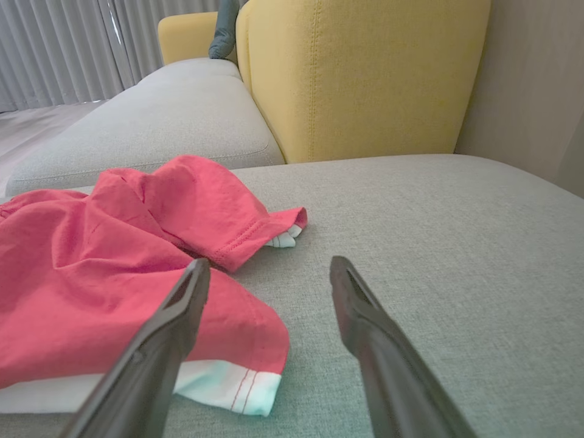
1. If you measured from the camera, would the point at (280, 181) or the point at (362, 241) be closer?
point at (362, 241)
2. The point at (292, 204) is how far from the camera in cm? Number only.
29.8
3. Who's farther from the camera here, the point at (117, 42) or the point at (496, 357)?
point at (117, 42)
4. Distance of the point at (566, 182) from the lens in cm? Number only.
45.1
5. Quick check: how far is the point at (566, 182) from the point at (280, 181) in cm? Number only.
41.5
6. What's the camera depth reading for the point at (26, 260) in cm? Number only.
15.3
